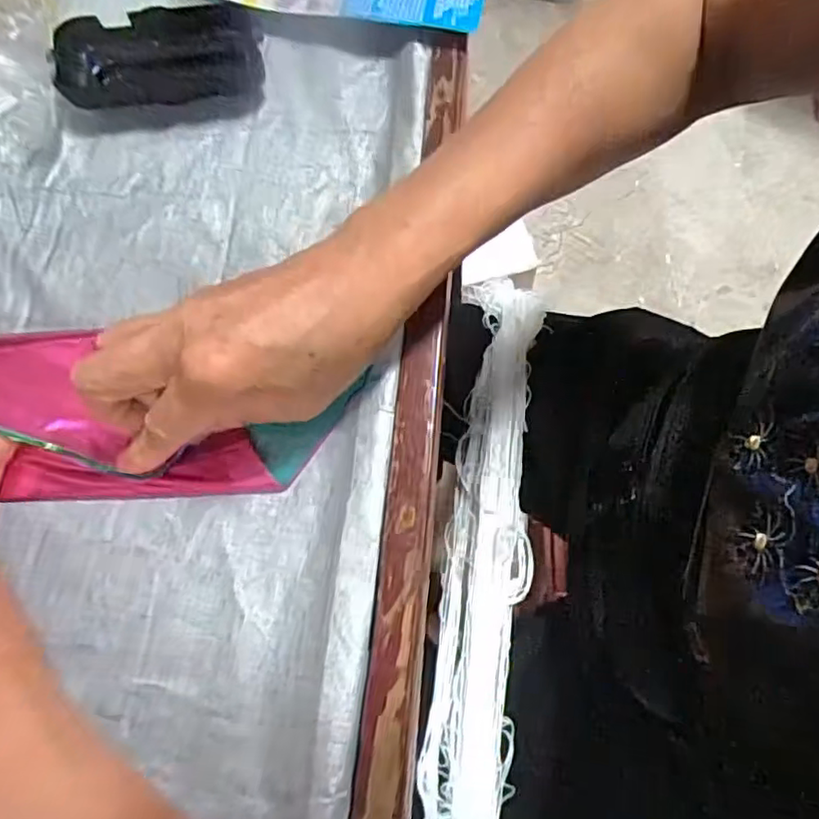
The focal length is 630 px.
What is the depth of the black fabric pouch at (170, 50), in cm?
36.6
